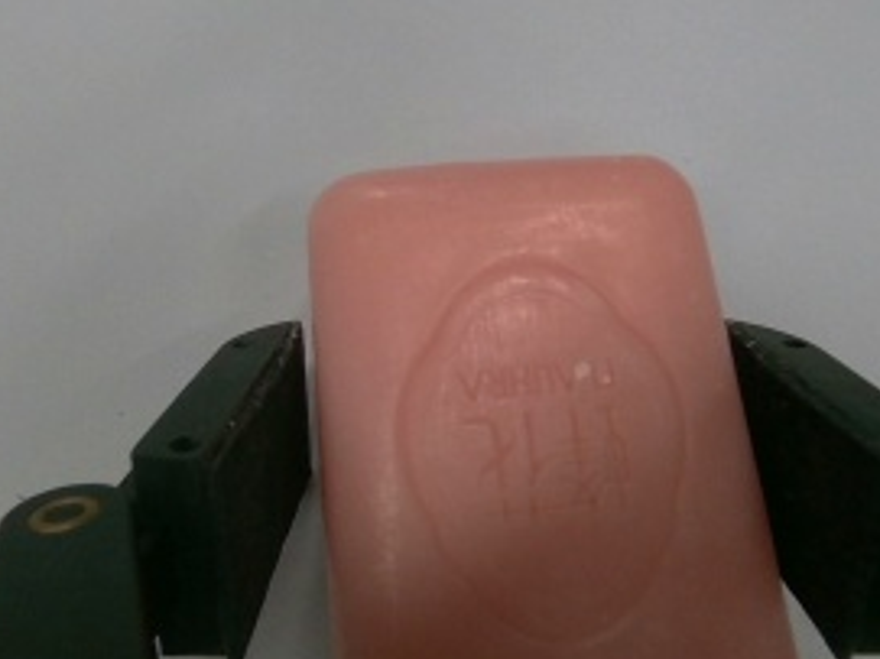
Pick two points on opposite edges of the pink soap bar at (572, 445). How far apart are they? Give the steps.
Real size ≈ 4.8 cm
Edges: (321, 463), (746, 433)
Size in pixels = √((746 − 321)² + (463 − 433)²) = 426 px
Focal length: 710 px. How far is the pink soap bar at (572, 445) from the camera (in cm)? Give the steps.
Depth = focal length × real size / size in pixels = 710 × 4.8 / 426 = 8.0 cm
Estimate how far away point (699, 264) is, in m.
0.09
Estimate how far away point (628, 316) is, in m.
0.08
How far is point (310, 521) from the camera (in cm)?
9.0
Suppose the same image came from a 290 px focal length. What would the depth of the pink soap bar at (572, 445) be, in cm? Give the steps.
Depth = focal length × real size / size in pixels = 290 × 4.8 / 426 = 3.3 cm
